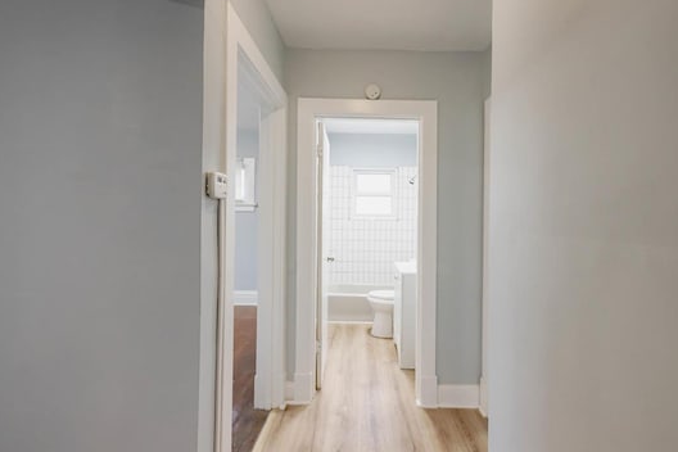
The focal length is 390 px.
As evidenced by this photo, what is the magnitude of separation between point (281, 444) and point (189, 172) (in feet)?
5.37

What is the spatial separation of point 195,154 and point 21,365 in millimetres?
933

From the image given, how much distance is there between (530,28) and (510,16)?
19cm

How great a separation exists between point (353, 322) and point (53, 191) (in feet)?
12.3

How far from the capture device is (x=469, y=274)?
8.43ft

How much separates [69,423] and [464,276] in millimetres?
2131

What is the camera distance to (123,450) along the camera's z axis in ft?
4.42

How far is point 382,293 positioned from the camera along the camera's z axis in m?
4.23

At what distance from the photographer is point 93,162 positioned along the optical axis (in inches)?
52.4

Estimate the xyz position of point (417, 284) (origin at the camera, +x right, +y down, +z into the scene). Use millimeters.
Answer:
(549, 398, 2651)

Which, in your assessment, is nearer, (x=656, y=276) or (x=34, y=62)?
(x=656, y=276)

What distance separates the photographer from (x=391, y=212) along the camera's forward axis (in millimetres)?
5153

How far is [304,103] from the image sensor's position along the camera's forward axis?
8.50 ft

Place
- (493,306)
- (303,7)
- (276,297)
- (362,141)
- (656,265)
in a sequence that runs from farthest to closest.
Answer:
(362,141) → (276,297) → (303,7) → (493,306) → (656,265)

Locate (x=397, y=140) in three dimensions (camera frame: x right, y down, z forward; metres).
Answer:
(0.80, -1.16, 5.18)

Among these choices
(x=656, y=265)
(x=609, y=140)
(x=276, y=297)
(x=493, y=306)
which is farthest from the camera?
(x=276, y=297)

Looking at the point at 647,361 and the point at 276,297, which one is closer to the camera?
the point at 647,361

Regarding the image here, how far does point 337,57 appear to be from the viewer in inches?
102

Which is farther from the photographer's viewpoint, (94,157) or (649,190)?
(94,157)

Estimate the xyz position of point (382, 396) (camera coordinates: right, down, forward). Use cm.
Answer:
(31, 118, 273)

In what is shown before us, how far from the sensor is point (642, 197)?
582 millimetres

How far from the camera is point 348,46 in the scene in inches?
101

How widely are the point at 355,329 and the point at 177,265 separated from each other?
11.1 feet
